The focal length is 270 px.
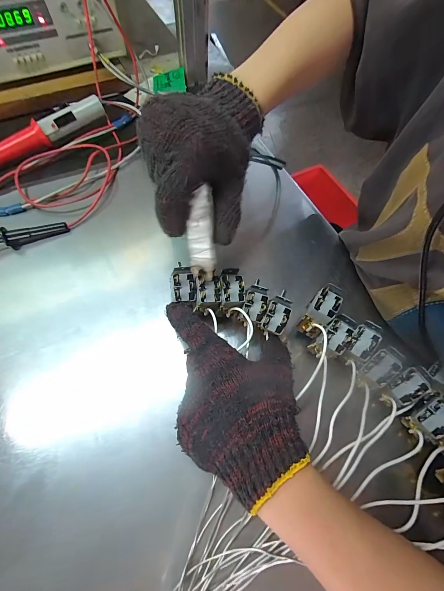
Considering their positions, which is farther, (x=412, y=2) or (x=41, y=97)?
(x=41, y=97)

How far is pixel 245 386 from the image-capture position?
222 mm

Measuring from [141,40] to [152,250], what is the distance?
0.589 metres

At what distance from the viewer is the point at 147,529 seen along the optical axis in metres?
0.768

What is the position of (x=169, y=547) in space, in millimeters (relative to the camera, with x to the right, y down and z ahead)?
(-146, 701, 746)

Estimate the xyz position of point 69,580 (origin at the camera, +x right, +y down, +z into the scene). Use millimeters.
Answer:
(-368, 687, 646)

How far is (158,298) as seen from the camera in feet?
3.815

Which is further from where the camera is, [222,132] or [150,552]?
[150,552]

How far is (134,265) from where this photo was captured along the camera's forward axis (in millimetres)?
1039

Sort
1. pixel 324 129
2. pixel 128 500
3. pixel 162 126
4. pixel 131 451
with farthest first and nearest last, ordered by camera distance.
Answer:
pixel 324 129 → pixel 131 451 → pixel 128 500 → pixel 162 126

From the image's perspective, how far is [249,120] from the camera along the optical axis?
9.57 inches

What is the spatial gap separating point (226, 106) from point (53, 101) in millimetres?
432

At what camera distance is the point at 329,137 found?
1.624m

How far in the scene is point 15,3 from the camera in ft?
1.274

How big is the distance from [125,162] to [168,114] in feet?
0.844

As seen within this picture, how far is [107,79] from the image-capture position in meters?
0.485

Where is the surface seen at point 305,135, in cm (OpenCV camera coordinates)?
(48.4, -92.7, 155.3)

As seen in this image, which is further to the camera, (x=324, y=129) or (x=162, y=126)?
(x=324, y=129)

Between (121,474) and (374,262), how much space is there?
3.427 ft

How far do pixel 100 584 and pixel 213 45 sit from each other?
1.453 metres

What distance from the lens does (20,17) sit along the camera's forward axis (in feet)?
1.316

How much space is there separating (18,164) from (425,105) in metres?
0.534

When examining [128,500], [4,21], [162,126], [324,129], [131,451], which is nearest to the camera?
[162,126]
